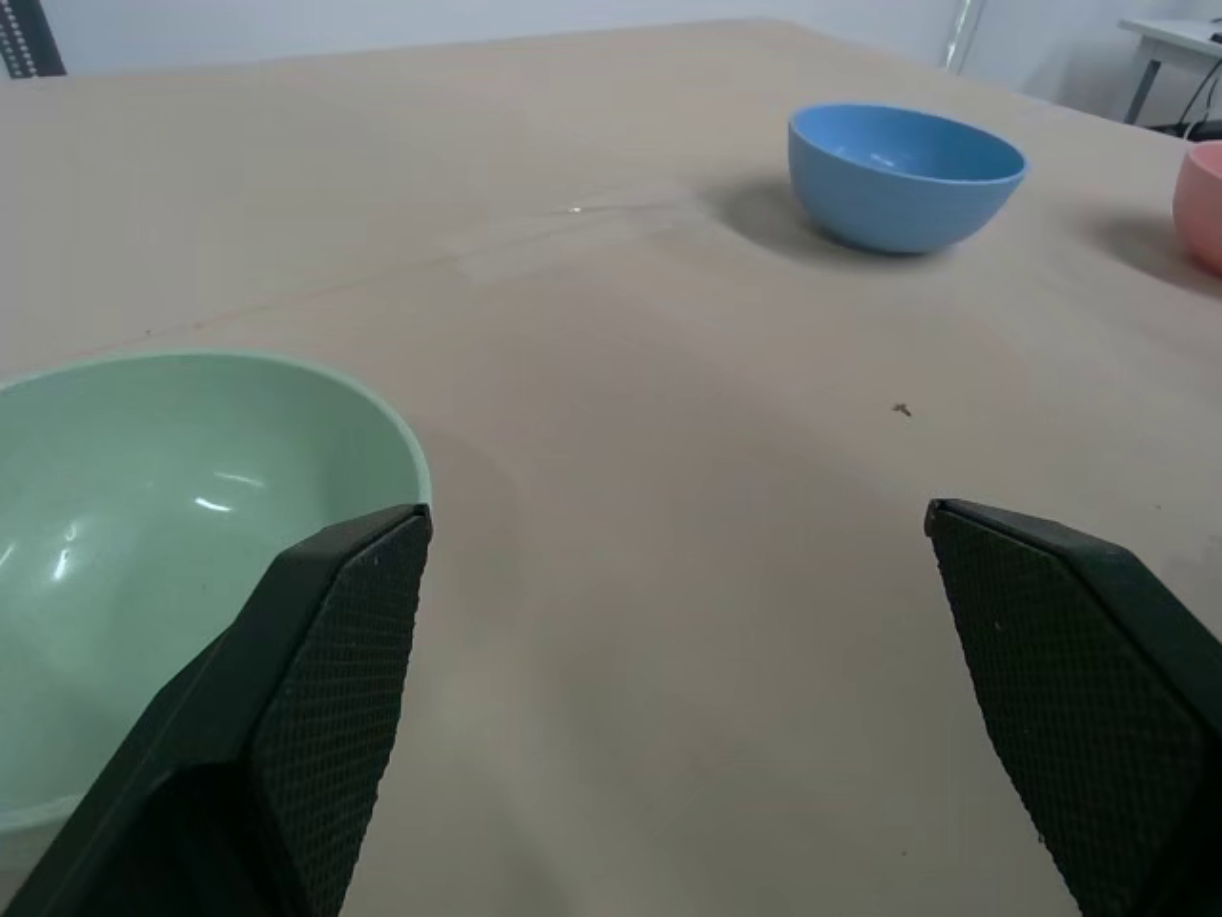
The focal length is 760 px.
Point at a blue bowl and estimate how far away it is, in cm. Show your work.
Position in the image: (850, 186)
Edge pixels: (791, 165), (1008, 196)
Apparent size = sqrt((1008 - 791)^2 + (196 - 165)^2) = 219 px
Real size ≈ 11.3 cm
Depth = focal length * real size / apparent size = 760 * 11.3 / 219 = 39.2 cm
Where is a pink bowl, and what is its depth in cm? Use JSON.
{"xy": [1198, 190], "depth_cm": 42.1}
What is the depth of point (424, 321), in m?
0.322
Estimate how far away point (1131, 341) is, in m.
0.349
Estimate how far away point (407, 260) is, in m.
0.363
